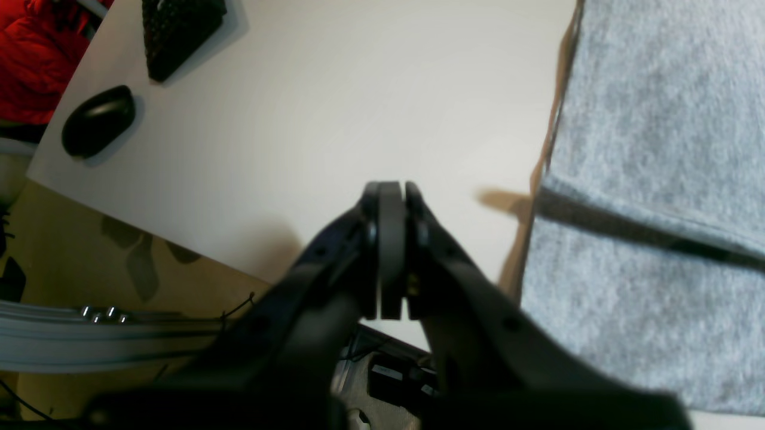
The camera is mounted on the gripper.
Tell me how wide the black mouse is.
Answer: Roughly 65 millimetres
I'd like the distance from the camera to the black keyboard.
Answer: Roughly 376 millimetres
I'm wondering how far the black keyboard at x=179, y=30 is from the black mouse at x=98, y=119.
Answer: Roughly 159 millimetres
